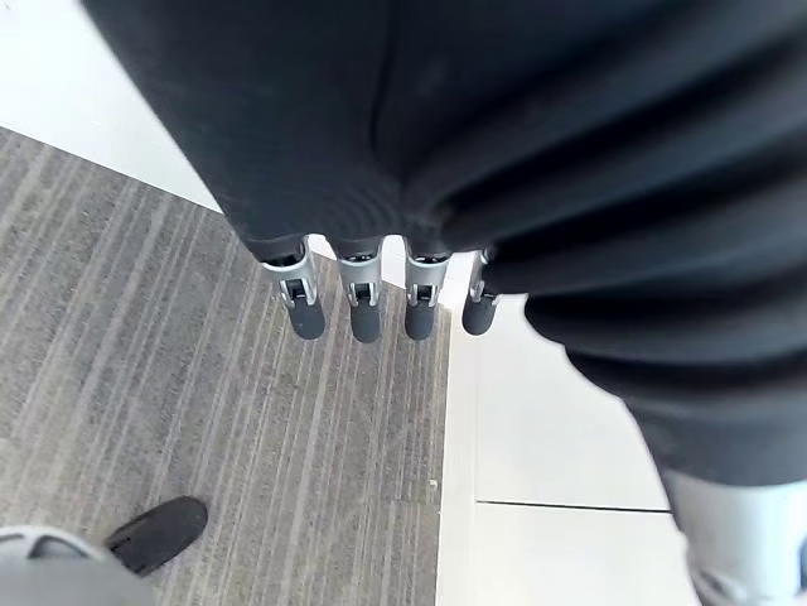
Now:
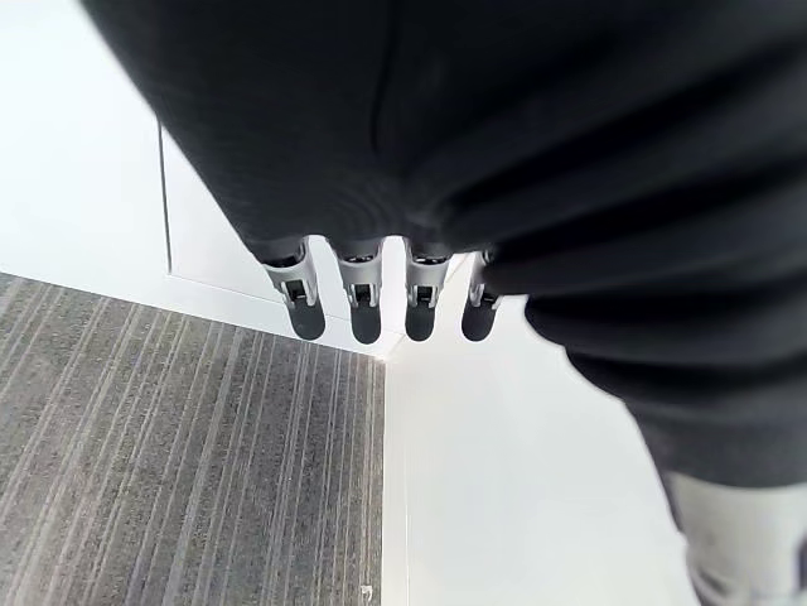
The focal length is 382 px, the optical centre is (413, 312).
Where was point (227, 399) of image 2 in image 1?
[337, 327]
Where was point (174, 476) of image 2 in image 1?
[304, 383]
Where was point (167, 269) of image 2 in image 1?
hidden
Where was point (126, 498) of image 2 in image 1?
[273, 395]
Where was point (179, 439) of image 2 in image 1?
[306, 355]
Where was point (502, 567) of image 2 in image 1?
[573, 472]
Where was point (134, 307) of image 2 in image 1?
hidden
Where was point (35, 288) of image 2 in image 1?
[185, 209]
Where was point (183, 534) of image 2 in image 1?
[312, 427]
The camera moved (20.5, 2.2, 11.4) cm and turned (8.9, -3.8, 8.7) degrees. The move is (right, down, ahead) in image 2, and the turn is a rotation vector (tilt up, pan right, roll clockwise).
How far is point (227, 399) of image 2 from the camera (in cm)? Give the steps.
Match in image 1: (337, 327)
Lens distortion: small
Without the rotation = (337, 327) rotated by (-8.9, 3.8, -8.7) degrees = (369, 396)
Disparity in x = 369 - 227 = 142 px
Pixels from centre = 369 - 413 = -44 px
Depth = (focal length · move right - pixels from centre · move ahead) / disparity = (382 · 20.5 - (-44) · 11.4) / 142 = (7831 - (-501.6)) / 142 = 8332.6 / 142 = 58.7 cm
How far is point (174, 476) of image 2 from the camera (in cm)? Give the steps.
Match in image 1: (304, 383)
Lens distortion: small
Without the rotation = (304, 383) rotated by (-8.9, 3.8, -8.7) degrees = (343, 459)
Disparity in x = 343 - 174 = 169 px
Pixels from centre = 343 - 413 = -70 px
Depth = (focal length · move right - pixels from centre · move ahead) / disparity = (382 · 20.5 - (-70) · 11.4) / 169 = (7831 - (-798)) / 169 = 8629 / 169 = 51.1 cm
